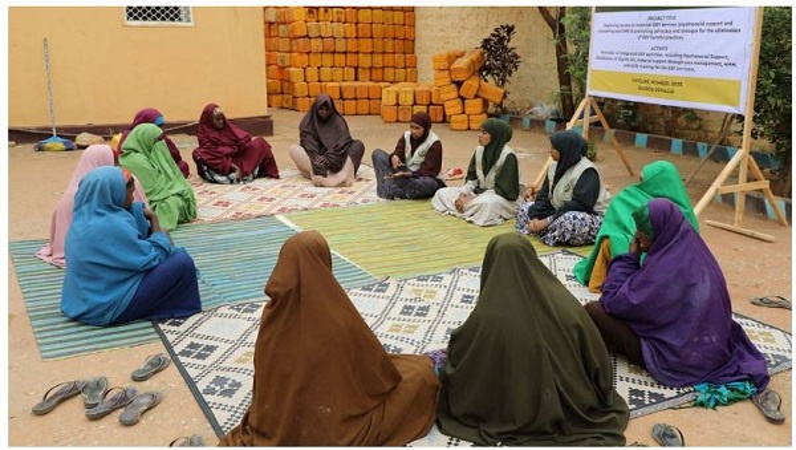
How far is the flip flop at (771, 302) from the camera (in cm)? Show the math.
Edges: (750, 300), (791, 305)
Real size ≈ 23.9 cm
Apparent size = √((791 − 750)² + (305 − 300)²) = 41 px
Focal length ≈ 700 px
Distance from the camera = focal length × real size / apparent size = 700 × 23.9 / 41 = 408.0 cm
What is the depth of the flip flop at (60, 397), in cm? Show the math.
Edges: (32, 412), (84, 380)
Real size ≈ 25.9 cm
Apparent size = √((84 − 32)² + (412 − 380)²) = 61 px
Distance from the camera = focal length × real size / apparent size = 700 × 25.9 / 61 = 297.2 cm
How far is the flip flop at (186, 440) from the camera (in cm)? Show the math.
Edges: (169, 443), (205, 443)
Real size ≈ 13.4 cm
Apparent size = 205 − 169 = 36 px
Distance from the camera = focal length × real size / apparent size = 700 × 13.4 / 36 = 260.6 cm
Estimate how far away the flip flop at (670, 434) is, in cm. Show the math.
Edges: (651, 435), (683, 435)
Real size ≈ 11.9 cm
Apparent size = 683 − 651 = 32 px
Distance from the camera = focal length × real size / apparent size = 700 × 11.9 / 32 = 260.3 cm
